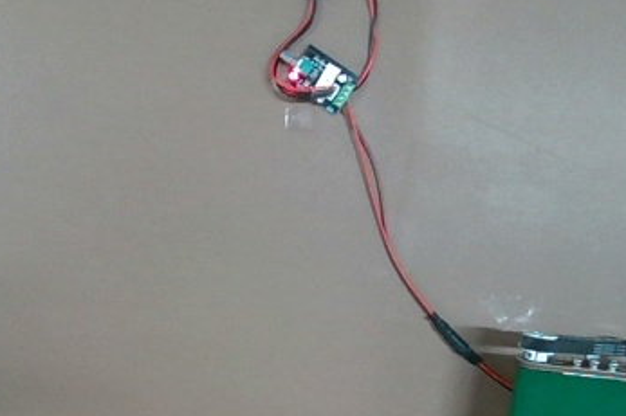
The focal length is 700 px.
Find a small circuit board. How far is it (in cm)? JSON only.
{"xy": [316, 72], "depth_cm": 55.7}
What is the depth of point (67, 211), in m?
0.58
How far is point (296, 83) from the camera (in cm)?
55.9
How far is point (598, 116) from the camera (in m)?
0.57
